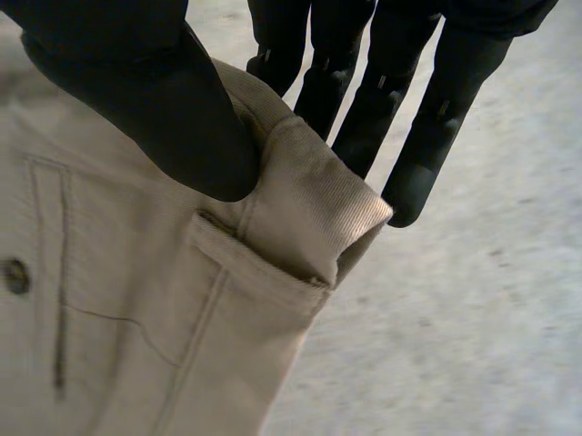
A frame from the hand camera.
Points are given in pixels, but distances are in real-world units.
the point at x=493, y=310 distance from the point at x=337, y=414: 29.7 centimeters
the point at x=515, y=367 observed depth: 54.2 centimeters
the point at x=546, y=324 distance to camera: 57.0 centimeters
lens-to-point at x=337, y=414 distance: 48.8 centimeters
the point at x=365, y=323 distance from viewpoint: 53.4 centimeters
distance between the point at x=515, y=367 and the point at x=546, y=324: 9.3 centimeters
